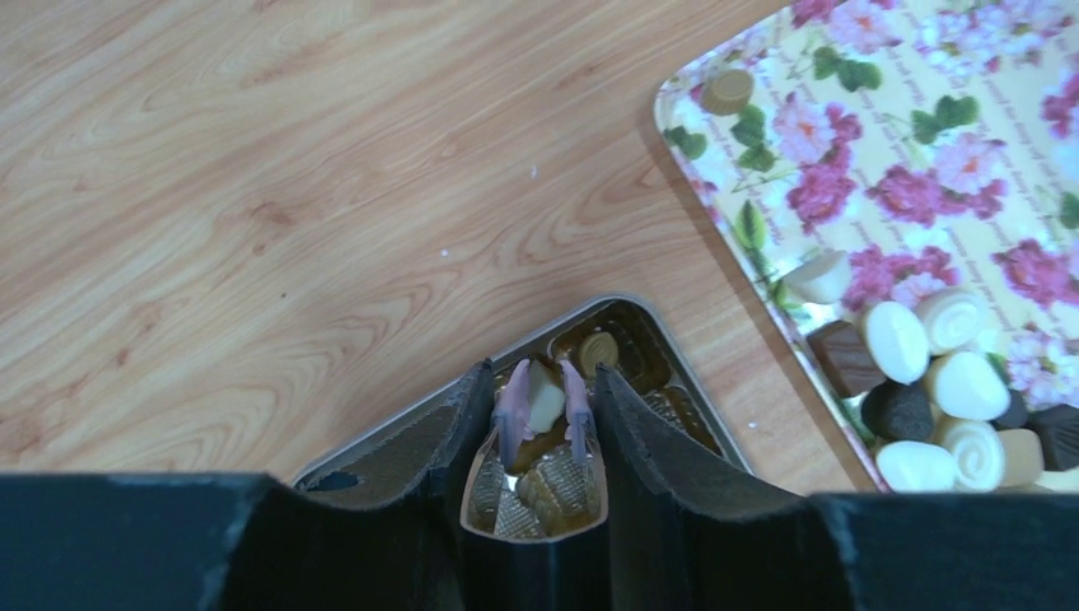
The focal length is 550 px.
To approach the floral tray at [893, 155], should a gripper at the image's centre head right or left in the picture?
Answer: right
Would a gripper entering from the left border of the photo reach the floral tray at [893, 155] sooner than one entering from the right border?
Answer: no
